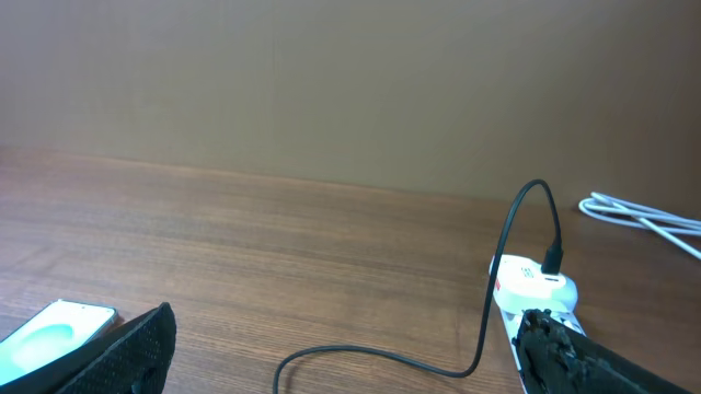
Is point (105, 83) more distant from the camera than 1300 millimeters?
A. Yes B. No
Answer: B
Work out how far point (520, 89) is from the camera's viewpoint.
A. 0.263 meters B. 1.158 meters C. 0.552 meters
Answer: C
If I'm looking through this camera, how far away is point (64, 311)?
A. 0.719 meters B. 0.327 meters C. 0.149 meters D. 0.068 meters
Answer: B
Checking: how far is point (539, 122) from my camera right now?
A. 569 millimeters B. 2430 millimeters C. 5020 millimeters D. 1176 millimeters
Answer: A
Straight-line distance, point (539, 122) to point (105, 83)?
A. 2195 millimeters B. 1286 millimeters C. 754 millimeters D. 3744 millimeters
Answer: C
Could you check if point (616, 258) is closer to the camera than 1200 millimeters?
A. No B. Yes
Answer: B
